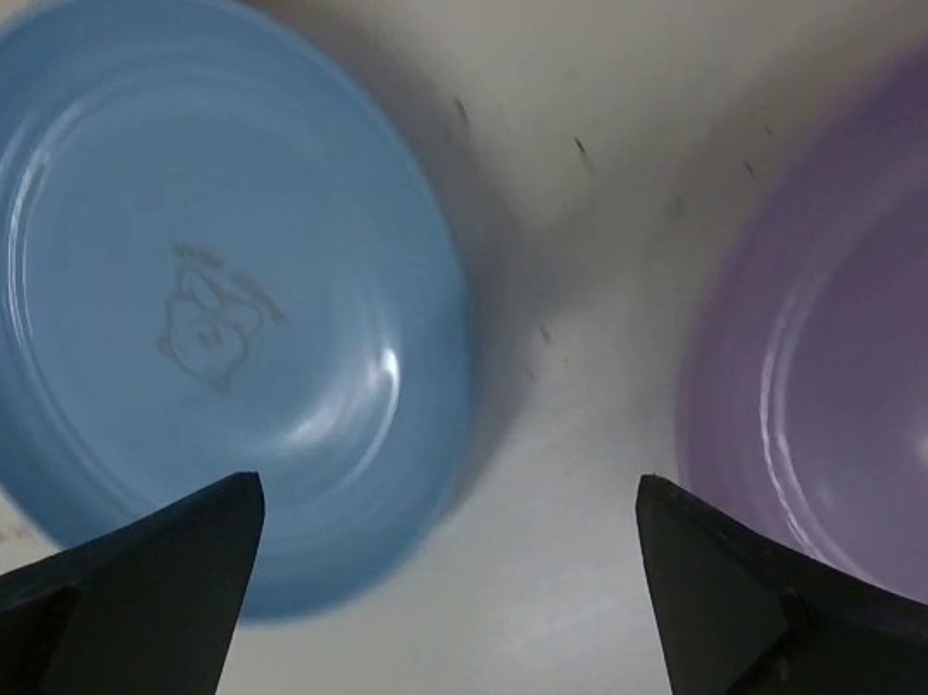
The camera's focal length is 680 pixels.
Is the gripper to the left of the purple plate near (873,411) in the image? True or false?

true

does the gripper need to shift right to line up with the blue plate near (183,326)
True or false?

false

How far does the arm still need to advance before the fingertips are even with the purple plate near (873,411), in inches? Just the number.

1.5

